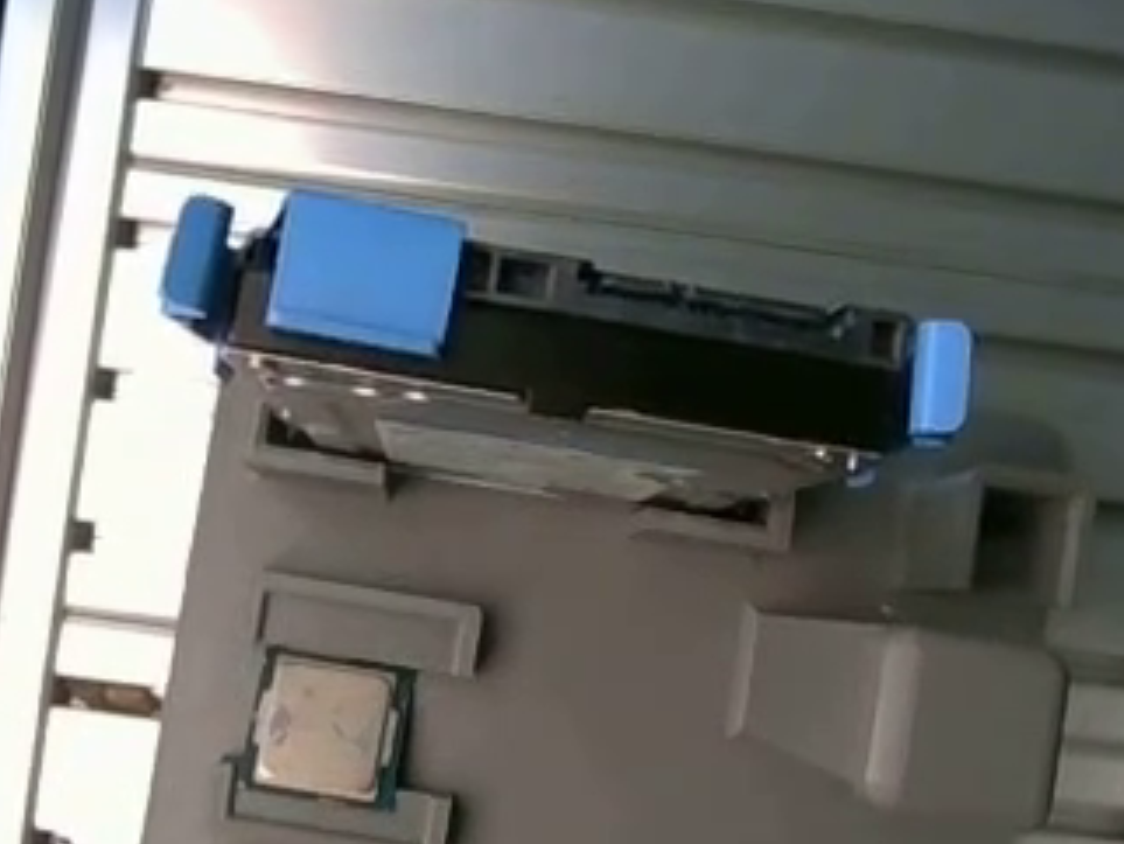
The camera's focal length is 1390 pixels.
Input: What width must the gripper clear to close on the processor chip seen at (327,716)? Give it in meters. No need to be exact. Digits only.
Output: 0.04
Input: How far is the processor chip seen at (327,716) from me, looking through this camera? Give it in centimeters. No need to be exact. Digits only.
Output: 34
